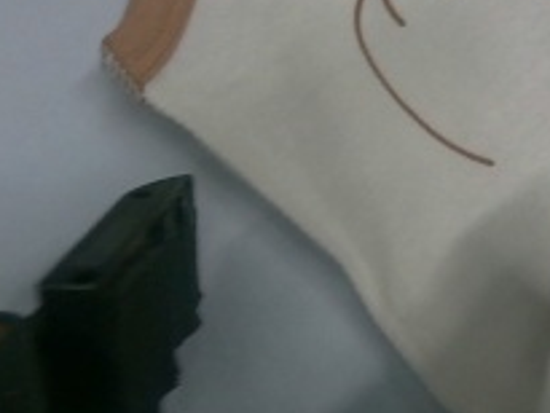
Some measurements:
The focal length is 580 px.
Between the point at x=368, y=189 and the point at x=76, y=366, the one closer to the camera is the point at x=76, y=366.
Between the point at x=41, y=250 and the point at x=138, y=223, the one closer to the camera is the point at x=138, y=223.
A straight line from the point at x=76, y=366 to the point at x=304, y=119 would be 7 cm long.
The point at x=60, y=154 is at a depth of 12 cm.
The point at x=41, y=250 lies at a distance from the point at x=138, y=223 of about 4 cm.
